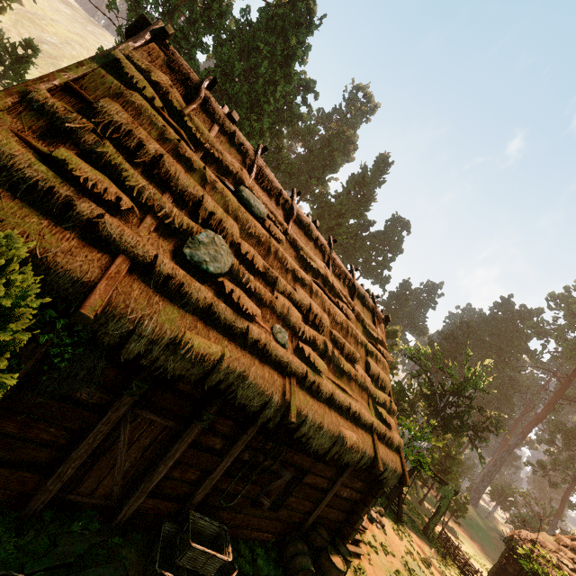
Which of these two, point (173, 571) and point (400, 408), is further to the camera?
point (400, 408)

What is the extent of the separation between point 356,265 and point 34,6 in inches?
3187

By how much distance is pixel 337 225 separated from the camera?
45.6m

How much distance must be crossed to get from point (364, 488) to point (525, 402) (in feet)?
262

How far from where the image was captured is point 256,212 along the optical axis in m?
7.00

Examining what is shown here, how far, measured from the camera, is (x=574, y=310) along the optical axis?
1861 inches

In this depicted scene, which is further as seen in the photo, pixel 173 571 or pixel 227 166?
pixel 227 166

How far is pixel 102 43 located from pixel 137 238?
101 metres

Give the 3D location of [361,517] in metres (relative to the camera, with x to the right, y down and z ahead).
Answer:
(2.29, 7.16, 9.00)

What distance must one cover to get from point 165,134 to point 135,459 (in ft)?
19.5

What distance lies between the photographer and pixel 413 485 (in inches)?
1236

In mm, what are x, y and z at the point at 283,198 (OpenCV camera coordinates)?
(-147, -2665, 8570)

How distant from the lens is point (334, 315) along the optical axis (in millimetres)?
8750

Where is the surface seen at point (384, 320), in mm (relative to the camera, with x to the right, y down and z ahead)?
(4422, 1502, 13164)

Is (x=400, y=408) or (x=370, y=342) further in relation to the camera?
(x=400, y=408)

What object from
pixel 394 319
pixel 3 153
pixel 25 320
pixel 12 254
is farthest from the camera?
pixel 394 319

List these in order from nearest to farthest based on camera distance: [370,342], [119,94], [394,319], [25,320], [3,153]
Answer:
[25,320]
[3,153]
[119,94]
[370,342]
[394,319]

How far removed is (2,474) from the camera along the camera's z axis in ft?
13.1

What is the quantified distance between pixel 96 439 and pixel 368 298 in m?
9.76

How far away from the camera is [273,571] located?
6.78 metres

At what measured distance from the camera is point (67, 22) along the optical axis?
64.1 m

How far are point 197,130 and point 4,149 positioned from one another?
152 inches

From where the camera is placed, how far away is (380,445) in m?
8.58
